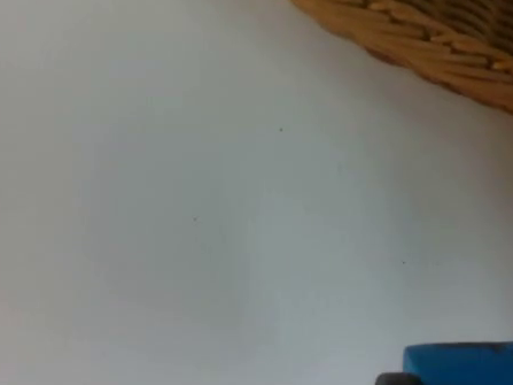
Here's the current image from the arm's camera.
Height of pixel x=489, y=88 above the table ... 6.2 cm
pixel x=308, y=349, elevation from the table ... 0.0 cm
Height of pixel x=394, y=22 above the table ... 6.5 cm
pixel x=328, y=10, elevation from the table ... 6.4 cm
